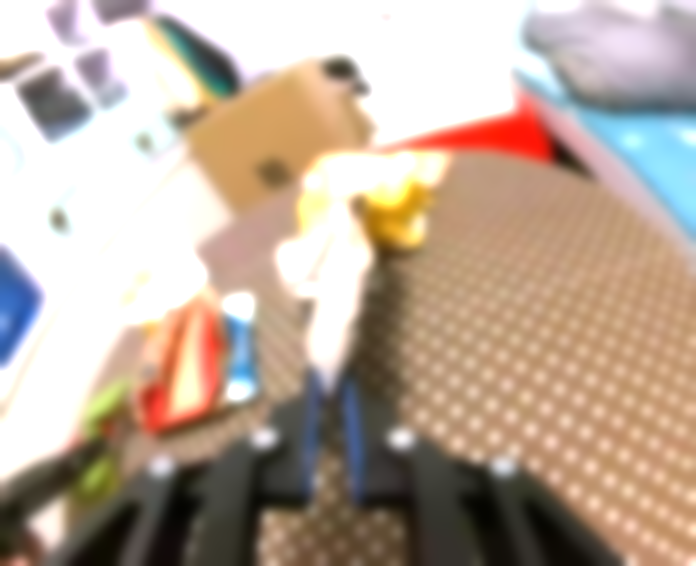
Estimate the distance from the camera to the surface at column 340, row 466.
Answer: ~144 mm
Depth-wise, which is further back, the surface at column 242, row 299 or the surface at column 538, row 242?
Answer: the surface at column 242, row 299
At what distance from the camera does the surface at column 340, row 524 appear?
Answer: ~122 mm
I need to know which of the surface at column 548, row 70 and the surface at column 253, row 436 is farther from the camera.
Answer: the surface at column 548, row 70
